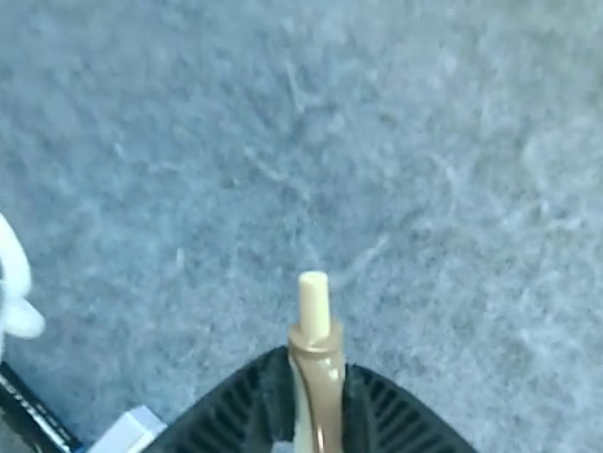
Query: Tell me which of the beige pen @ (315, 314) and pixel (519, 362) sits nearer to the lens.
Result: beige pen @ (315, 314)
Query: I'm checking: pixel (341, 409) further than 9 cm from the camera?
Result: yep
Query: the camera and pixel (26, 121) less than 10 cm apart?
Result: nope
